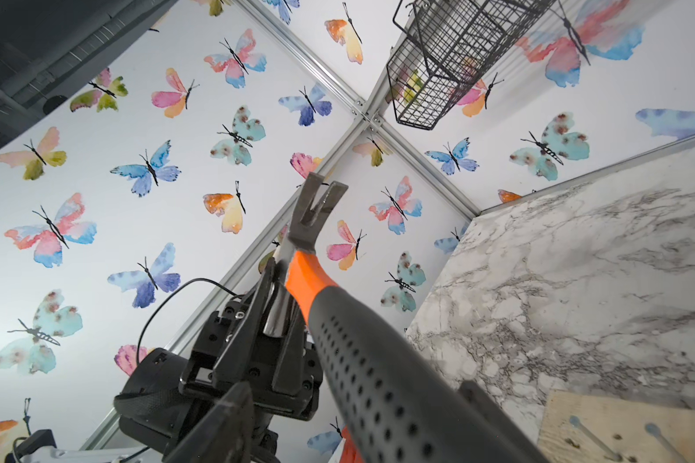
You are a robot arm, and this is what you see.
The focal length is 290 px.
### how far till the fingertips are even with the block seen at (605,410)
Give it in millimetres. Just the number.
94

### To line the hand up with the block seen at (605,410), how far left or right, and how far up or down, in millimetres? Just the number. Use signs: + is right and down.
(212, 144)

